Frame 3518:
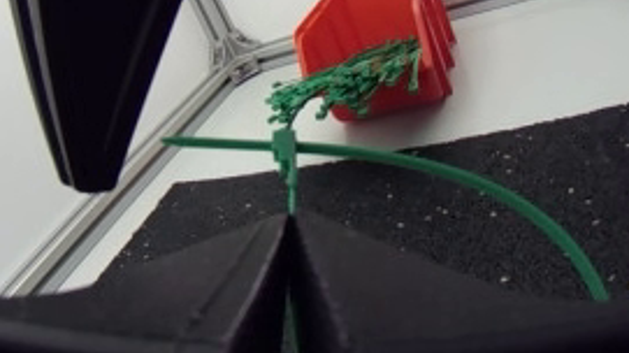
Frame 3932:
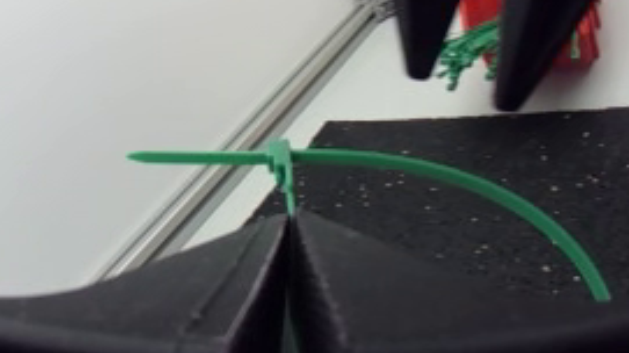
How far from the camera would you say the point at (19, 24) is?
~0.481 m
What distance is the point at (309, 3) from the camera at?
~0.832 m
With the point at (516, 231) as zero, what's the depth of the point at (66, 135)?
~0.139 m
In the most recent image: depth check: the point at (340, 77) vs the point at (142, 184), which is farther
the point at (340, 77)
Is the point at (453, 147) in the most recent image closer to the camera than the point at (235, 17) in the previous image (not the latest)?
yes
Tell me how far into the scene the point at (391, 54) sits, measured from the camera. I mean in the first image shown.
~0.606 m
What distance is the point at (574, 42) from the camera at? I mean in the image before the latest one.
~0.538 m
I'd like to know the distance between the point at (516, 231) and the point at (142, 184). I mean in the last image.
~0.432 m
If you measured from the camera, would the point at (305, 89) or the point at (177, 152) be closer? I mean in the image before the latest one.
the point at (305, 89)
